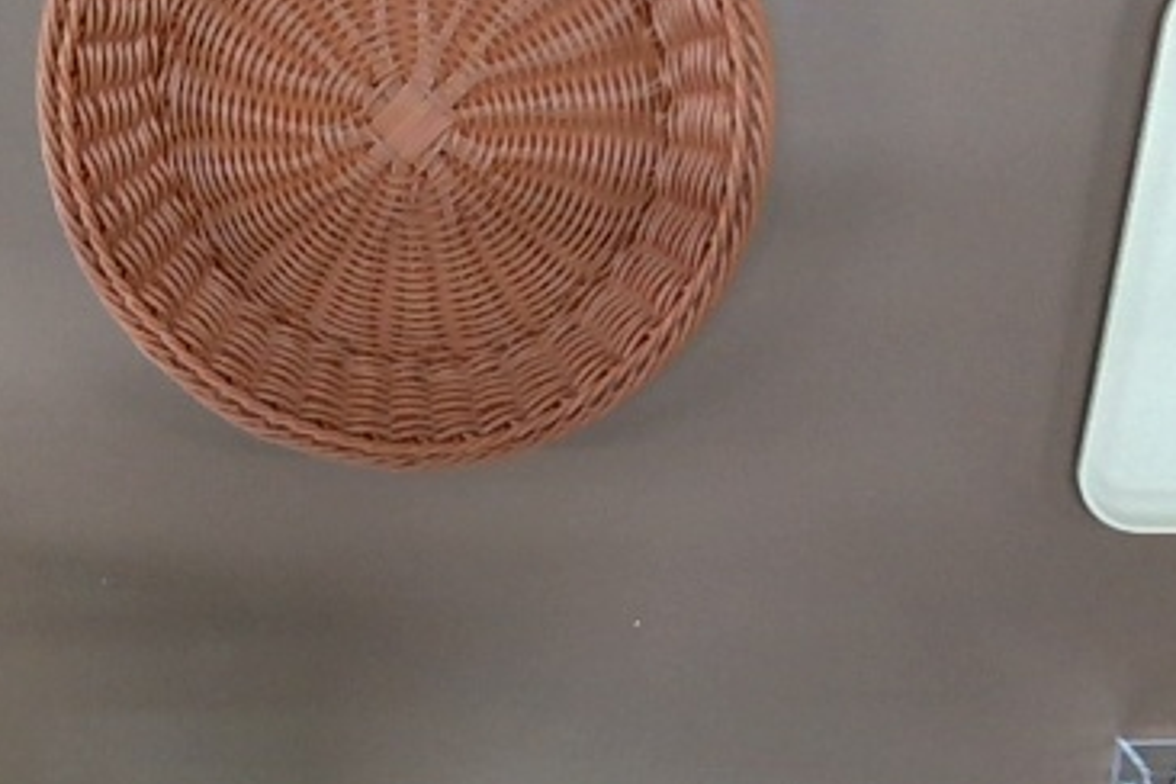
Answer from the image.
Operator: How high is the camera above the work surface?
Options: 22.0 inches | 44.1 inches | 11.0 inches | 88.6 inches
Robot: 22.0 inches
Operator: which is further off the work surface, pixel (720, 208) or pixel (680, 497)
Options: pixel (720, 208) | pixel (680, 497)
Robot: pixel (720, 208)
